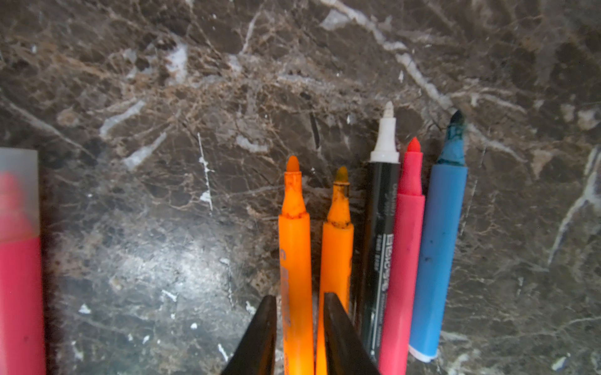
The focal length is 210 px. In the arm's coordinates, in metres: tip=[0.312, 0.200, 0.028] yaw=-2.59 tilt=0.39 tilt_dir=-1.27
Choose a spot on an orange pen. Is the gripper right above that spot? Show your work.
Orange pen: at (293, 222)
Spot straight below the gripper: (299, 300)
Gap right in the picture ≈ -0.003 m
Gap up in the picture ≈ 0.036 m
Picture right, in the arm's axes = (cos(yaw), sin(yaw)) = (cos(-2.59), sin(-2.59)) = (-0.852, -0.524)
Picture up, in the arm's axes = (-sin(yaw), cos(yaw)) = (0.524, -0.852)
Move = gap right · picture right + gap up · picture up = -0.003 · (-0.852, -0.524) + 0.036 · (0.524, -0.852) = (0.021, -0.029) m
New position = tip + move = (0.312, 0.200) + (0.021, -0.029) = (0.333, 0.171) m
Length of the move = √(0.021² + (-0.029)²) = 0.036 m
Lined up (within 0.02 m)? 0.036 ≥ 0.02, so no
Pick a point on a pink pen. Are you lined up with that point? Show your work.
Pink pen: at (410, 198)
Spot straight below the gripper: (299, 300)
Gap right in the picture ≈ 0.052 m
Gap up in the picture ≈ 0.045 m
Picture right, in the arm's axes = (cos(yaw), sin(yaw)) = (cos(-2.59), sin(-2.59)) = (-0.852, -0.524)
Picture up, in the arm's axes = (-sin(yaw), cos(yaw)) = (0.524, -0.852)
Move = gap right · picture right + gap up · picture up = 0.052 · (-0.852, -0.524) + 0.045 · (0.524, -0.852) = (-0.021, -0.066) m
New position = tip + move = (0.312, 0.200) + (-0.021, -0.066) = (0.291, 0.134) m
Length of the move = √((-0.021)² + (-0.066)²) = 0.069 m
Lined up (within 0.02 m)? 0.069 ≥ 0.02, so no
